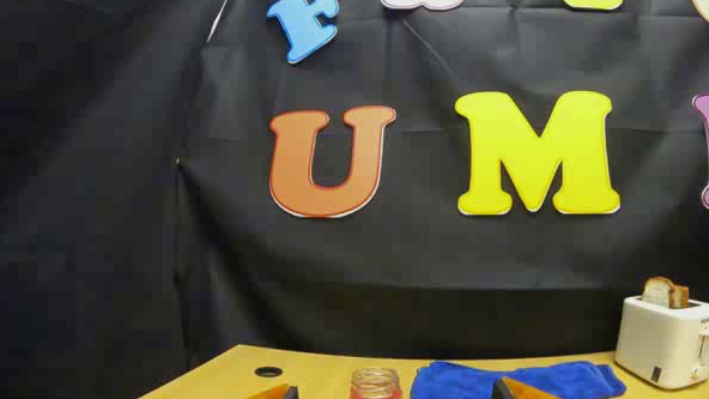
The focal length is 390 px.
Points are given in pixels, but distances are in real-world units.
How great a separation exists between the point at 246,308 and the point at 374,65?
0.70m

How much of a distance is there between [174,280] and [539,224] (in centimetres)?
80.9

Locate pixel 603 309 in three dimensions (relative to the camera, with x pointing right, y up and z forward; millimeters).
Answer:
(489, -243, 604)

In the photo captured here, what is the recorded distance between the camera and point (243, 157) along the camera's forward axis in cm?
85.2

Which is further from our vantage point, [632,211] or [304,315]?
[304,315]

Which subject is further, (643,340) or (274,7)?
(274,7)

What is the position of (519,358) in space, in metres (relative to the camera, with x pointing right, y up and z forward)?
(0.314, -0.349, 0.623)

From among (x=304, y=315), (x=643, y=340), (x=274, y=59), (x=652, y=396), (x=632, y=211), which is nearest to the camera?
(x=652, y=396)

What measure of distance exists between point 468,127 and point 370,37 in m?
0.38

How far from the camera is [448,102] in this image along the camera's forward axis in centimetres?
75.7

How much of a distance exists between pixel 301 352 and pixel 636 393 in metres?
0.64

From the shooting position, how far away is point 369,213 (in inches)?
29.54

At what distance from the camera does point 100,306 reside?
0.64m

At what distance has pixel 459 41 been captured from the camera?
780 millimetres

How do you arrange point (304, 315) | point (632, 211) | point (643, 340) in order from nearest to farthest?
point (643, 340) → point (632, 211) → point (304, 315)

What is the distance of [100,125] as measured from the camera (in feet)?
2.27

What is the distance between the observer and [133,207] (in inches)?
29.42

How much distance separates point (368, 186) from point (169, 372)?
670 millimetres

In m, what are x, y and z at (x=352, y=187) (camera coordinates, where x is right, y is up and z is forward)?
(-0.004, 0.028, 0.775)

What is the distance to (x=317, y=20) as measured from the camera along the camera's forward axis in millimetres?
925

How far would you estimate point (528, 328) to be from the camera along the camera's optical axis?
2.086 ft

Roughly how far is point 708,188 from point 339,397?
86.5 cm

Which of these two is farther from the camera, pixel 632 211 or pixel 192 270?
pixel 192 270
